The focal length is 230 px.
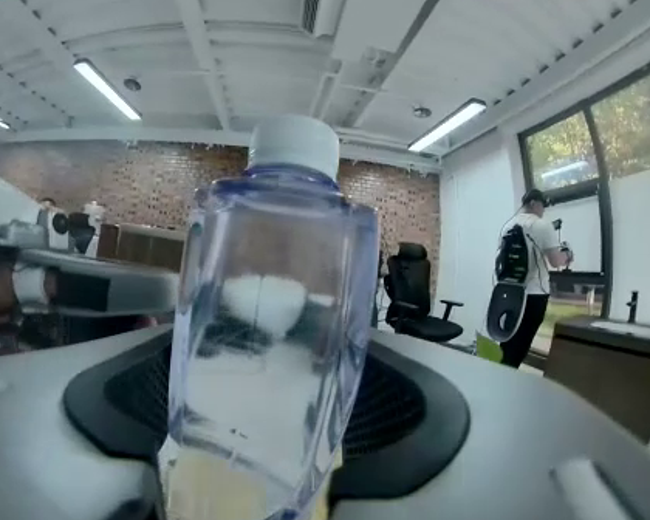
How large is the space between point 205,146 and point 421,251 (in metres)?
3.20

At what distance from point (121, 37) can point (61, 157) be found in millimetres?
2855

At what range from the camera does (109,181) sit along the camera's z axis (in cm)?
250.2

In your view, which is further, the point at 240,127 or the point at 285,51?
the point at 240,127

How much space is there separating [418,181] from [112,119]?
525.3 centimetres

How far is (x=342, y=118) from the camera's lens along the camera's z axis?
9.916ft

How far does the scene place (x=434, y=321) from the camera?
2.21 metres

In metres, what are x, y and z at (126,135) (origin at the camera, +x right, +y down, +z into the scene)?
(-3.068, -1.915, 2.493)

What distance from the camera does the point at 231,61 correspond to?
5.847 feet

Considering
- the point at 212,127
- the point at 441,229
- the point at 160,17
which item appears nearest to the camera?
the point at 160,17

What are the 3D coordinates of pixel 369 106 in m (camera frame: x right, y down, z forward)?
(0.593, -1.745, 2.425)

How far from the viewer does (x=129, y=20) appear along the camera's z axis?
0.94m

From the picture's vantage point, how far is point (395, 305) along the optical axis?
7.450ft

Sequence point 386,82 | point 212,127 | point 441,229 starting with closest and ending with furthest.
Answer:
point 386,82
point 212,127
point 441,229

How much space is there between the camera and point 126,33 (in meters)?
1.05

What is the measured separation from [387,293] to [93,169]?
4.57 metres

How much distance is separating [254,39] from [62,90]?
10.174 feet

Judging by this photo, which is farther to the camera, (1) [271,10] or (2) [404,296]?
(2) [404,296]

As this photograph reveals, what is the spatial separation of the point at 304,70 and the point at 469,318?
3.77 meters

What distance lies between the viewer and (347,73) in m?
2.10

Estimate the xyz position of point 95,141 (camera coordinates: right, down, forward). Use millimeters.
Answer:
(-3707, -1865, 2350)

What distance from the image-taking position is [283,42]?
1.61 m

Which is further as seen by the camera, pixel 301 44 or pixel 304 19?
pixel 301 44
